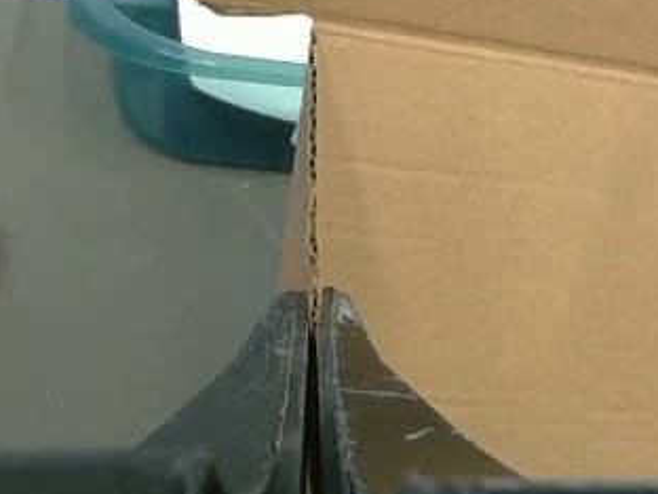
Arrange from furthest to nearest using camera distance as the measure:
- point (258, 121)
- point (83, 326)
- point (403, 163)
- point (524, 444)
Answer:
point (258, 121)
point (83, 326)
point (524, 444)
point (403, 163)

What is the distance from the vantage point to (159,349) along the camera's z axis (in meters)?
0.363

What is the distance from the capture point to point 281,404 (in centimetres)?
9.4

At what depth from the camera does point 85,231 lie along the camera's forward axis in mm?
405

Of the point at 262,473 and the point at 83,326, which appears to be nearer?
the point at 262,473

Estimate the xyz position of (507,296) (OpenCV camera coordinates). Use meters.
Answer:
(0.042, 0.011, 0.194)

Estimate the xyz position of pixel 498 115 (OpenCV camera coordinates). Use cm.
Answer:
(3.8, -3.0, 18.7)

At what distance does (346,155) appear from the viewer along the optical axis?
0.180m

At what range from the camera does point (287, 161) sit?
463mm

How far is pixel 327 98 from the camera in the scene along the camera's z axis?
177 mm

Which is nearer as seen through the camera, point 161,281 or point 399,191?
point 399,191

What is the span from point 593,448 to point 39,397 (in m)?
0.221

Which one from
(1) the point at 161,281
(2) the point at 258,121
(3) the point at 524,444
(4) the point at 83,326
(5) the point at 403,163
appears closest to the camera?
(5) the point at 403,163

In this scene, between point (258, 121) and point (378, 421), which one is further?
point (258, 121)

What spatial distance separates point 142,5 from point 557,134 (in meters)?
0.409

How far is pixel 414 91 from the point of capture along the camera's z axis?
18.1 centimetres

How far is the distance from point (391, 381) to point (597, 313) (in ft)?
0.380

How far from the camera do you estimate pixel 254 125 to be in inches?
17.21

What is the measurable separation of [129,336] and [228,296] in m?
0.053

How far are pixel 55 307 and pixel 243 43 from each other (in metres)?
0.202

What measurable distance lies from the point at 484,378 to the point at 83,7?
0.983 ft

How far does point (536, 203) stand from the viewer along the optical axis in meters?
0.193

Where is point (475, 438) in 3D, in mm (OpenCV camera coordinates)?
(35, 45, 199)
